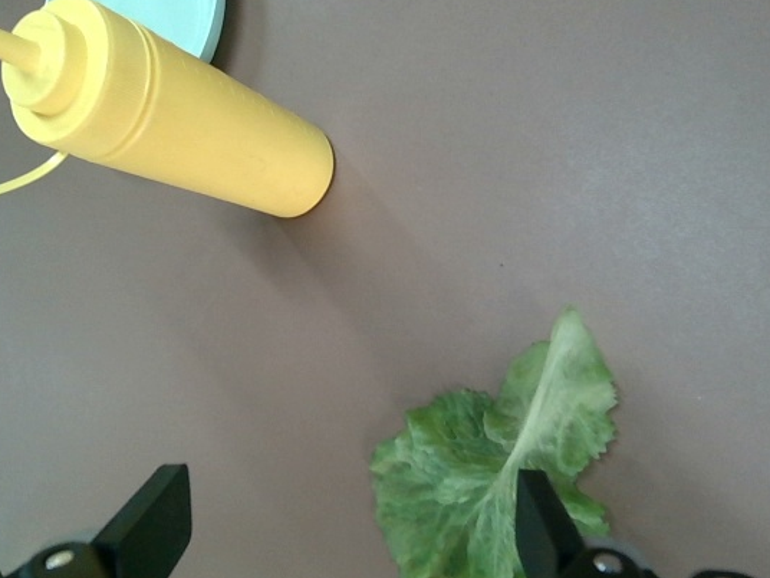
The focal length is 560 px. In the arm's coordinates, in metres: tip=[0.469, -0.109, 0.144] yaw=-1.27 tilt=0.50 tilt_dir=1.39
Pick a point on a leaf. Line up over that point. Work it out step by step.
Leaf: at (503, 496)
Spot straight below the gripper: (487, 419)
Offset right in the image ≈ 0.008 m
Offset up in the image ≈ -0.037 m
Image right, in the arm's axes = (cos(yaw), sin(yaw)) = (cos(-1.27), sin(-1.27)) = (0.296, -0.955)
Image up, in the arm's axes = (-sin(yaw), cos(yaw)) = (0.955, 0.296)
Move = offset right * image right + offset up * image up = 0.008 * (0.296, -0.955) + (-0.037) * (0.955, 0.296) = (-0.033, -0.019) m
Goal = tip + move = (0.469, -0.109) + (-0.033, -0.019) = (0.436, -0.128) m
Length of the move = sqrt((-0.033)^2 + (-0.019)^2) = 0.038 m
Lined up before the move (within 0.02 m)? 0.038 >= 0.02, so no
